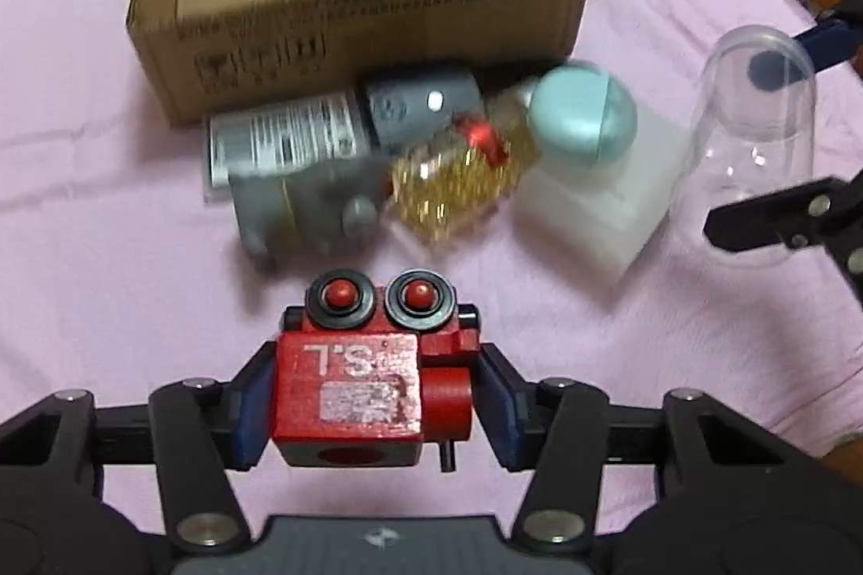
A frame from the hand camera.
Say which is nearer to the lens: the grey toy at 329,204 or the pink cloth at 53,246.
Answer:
The nearer one is the grey toy.
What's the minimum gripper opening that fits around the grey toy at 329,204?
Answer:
My estimate is 0.039 m.
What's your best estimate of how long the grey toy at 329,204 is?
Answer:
Approximately 0.064 m.
